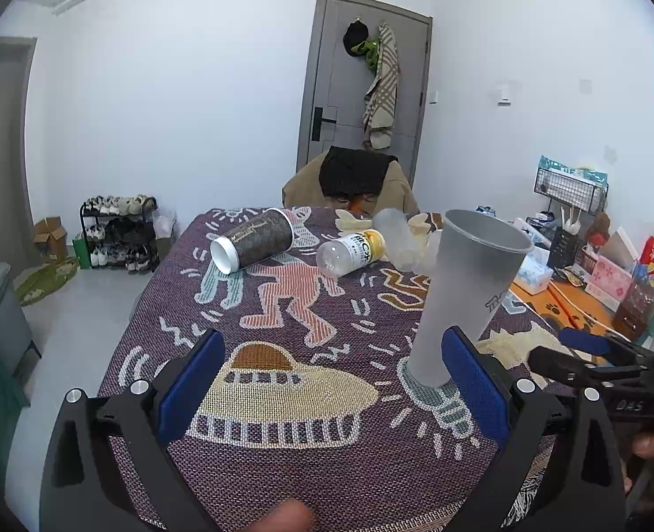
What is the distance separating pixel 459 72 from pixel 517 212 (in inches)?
39.47

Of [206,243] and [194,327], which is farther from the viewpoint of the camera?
[206,243]

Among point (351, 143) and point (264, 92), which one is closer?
point (264, 92)

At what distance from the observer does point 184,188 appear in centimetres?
168.3

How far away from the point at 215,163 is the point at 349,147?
941 mm

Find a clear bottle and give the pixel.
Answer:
(352,254)

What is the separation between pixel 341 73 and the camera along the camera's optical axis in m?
1.509

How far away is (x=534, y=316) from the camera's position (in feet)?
1.269

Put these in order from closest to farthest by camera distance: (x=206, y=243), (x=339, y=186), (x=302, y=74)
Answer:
(x=206, y=243) < (x=339, y=186) < (x=302, y=74)

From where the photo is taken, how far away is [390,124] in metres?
1.585

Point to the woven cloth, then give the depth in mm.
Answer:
(288,470), 179 mm

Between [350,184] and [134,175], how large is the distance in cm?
158.9

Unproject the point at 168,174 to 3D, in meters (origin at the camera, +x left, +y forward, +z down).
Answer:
(1.124, 1.604, -0.628)

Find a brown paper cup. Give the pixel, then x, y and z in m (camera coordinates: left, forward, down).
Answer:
(255, 240), at (0.118, 0.438, -0.041)

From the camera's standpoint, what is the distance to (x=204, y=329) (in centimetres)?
31.7

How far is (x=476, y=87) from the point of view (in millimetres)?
1134

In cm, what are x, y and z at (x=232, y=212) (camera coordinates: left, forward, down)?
(22.5, 61.2, -12.7)

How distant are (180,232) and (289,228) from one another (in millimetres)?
1704

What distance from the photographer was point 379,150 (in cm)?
177.5

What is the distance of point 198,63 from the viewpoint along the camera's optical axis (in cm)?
127.5

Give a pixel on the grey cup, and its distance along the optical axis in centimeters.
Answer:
(465,293), 19.7 centimeters
